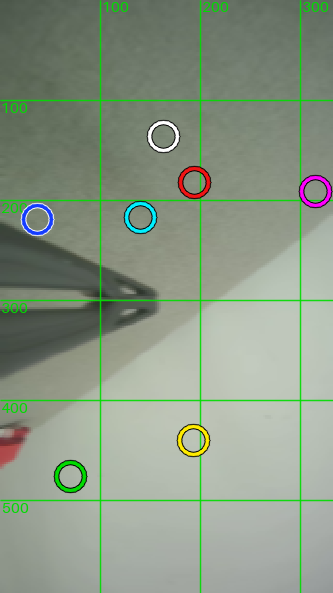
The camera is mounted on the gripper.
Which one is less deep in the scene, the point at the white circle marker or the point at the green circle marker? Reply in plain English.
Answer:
The point at the white circle marker is closer to the camera.
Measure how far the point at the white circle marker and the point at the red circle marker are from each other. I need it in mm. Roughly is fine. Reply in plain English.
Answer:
About 48 mm.
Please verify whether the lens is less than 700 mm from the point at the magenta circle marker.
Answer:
yes
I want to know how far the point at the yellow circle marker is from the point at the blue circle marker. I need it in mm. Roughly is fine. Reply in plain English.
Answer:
Somewhere around 623 mm.
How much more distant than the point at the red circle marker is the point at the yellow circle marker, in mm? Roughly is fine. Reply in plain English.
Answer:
The point at the yellow circle marker is 388 mm farther back.
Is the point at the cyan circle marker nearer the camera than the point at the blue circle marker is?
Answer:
no
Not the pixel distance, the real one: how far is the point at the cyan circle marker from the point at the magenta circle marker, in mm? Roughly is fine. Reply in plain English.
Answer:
Roughly 260 mm.
